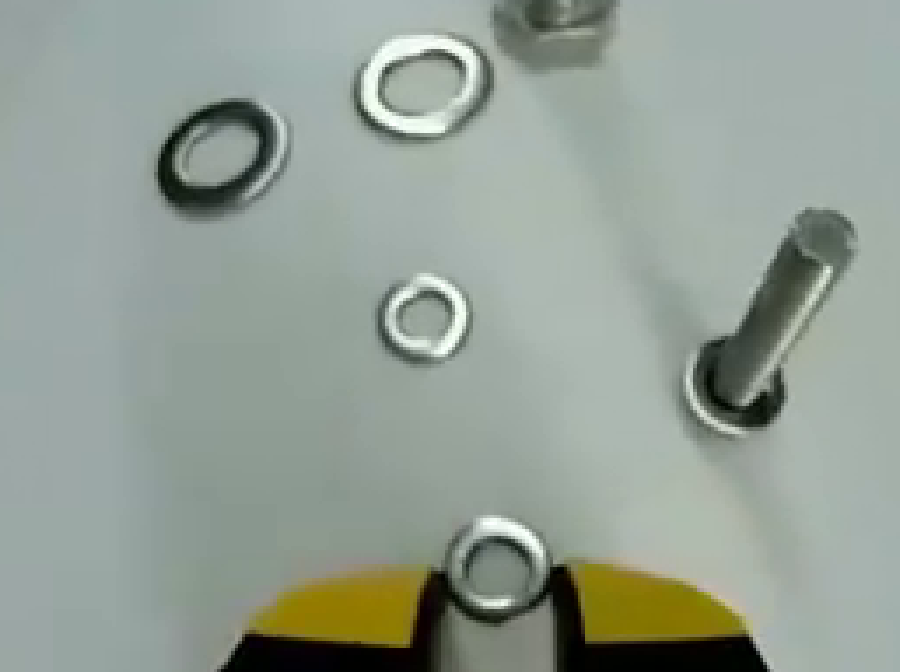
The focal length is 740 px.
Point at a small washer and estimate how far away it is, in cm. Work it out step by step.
Pixel: (418, 124)
Edges: (358, 87), (488, 87)
Apparent size = 488 - 358 = 130 px
Real size ≈ 3.4 cm
Depth = focal length × real size / apparent size = 740 × 3.4 / 130 = 19.4 cm
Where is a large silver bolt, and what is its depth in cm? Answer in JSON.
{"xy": [558, 8], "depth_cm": 17.8}
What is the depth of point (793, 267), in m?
0.09
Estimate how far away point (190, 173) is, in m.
0.18
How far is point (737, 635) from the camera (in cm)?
8.2
